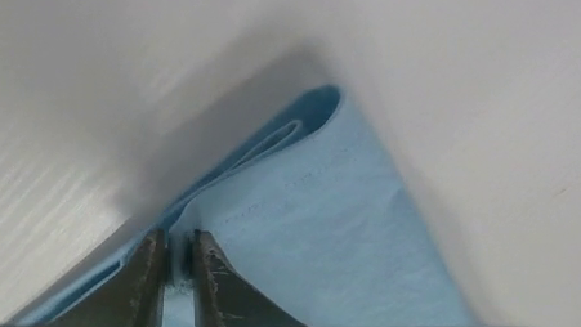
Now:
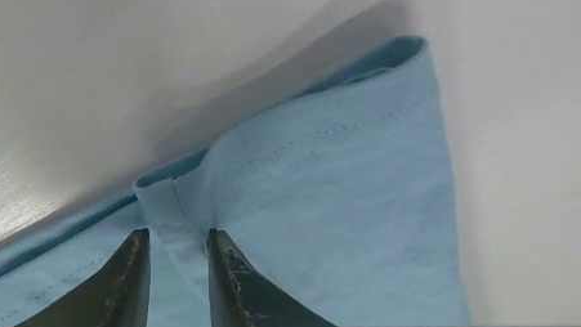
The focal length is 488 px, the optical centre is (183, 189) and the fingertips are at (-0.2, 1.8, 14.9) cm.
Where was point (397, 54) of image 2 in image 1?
[311, 106]
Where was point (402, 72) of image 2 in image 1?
[338, 117]
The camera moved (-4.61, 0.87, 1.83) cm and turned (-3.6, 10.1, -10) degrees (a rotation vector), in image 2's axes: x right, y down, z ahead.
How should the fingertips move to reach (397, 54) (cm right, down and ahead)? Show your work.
In image 1: (311, 106)
Lens distortion: small
Corrected for the turn = (311, 106) rotated by (3.6, -10.1, 10) degrees = (238, 93)
Disparity in x = 238 - 397 = -159 px
Pixels from centre = 238 - 183 = 55 px
Depth = (focal length * move right - pixels from centre * move ahead) / disparity = (488 * (-4.61) - 55 * 1.83) / (-159) = (-2249.68 - 100.65) / (-159) = -2350.33 / (-159) = 14.8 cm
Right of the camera ≈ 6.6 cm
Down from the camera ≈ -4.2 cm
Offset = (right, down, depth) - fingertips = (6.6, -4.2, 14.8) - (-0.2, 1.8, 14.9) = (6.8, -6.0, -0.1) cm
Would closing now pinch that exact spot? no
